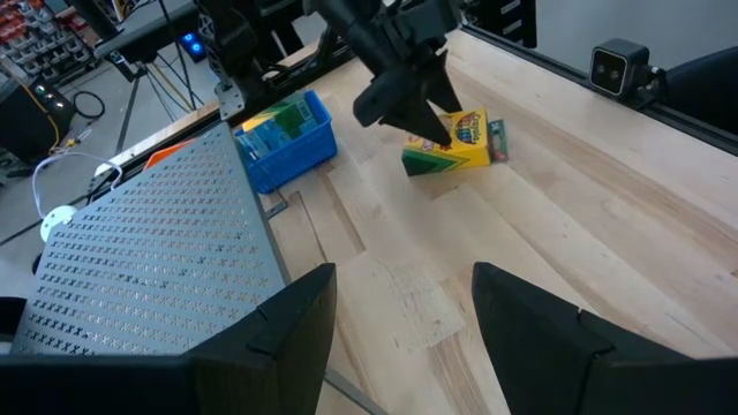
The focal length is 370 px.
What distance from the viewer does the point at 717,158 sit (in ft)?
1.058

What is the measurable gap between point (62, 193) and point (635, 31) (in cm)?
401.5

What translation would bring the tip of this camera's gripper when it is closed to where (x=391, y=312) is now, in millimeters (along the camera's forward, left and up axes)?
(230, -7, -73)

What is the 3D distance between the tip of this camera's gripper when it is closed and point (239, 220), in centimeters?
20.4

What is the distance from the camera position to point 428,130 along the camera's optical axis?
0.386 metres

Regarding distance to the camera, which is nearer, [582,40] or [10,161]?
[582,40]

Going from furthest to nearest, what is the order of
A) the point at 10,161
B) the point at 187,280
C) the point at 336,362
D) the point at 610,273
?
the point at 10,161, the point at 336,362, the point at 610,273, the point at 187,280

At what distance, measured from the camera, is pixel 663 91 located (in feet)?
1.221

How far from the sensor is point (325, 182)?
49.7 centimetres

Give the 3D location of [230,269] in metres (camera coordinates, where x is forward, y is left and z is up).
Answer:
(0.250, 0.095, -0.039)

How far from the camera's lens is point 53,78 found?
190.78 inches

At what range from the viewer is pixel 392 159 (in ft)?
1.570

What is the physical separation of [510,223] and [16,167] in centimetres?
495.1

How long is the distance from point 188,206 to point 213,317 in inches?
5.11

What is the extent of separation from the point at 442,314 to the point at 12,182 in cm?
493.8

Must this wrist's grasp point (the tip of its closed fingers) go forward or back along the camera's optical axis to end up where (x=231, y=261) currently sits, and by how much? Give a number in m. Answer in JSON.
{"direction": "forward", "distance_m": 0.145}

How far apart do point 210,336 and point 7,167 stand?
494.5 cm

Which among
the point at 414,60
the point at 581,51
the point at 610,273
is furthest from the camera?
the point at 581,51

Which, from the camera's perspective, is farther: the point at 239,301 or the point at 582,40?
the point at 582,40

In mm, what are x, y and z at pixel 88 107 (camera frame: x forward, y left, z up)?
(4203, 3231, 1179)

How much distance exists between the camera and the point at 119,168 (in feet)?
2.358

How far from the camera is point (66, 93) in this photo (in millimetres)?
4648

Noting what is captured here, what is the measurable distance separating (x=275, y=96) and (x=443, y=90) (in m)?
0.381

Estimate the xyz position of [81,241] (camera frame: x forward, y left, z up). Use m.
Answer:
(0.346, 0.272, -0.028)

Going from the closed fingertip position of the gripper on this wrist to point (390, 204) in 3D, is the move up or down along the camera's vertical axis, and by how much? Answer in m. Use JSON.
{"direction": "up", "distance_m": 0.027}

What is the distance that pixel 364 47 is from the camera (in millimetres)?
378
